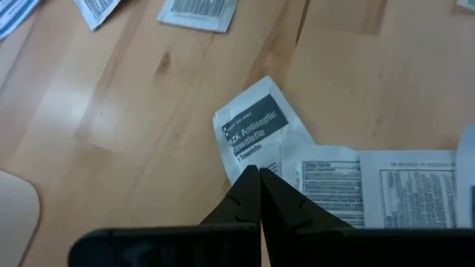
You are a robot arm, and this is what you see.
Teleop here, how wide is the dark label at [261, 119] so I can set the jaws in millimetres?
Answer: 20 millimeters.
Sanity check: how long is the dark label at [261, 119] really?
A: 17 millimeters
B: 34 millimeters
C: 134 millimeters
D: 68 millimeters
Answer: B
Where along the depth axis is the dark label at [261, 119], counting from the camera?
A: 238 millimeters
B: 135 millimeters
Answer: B
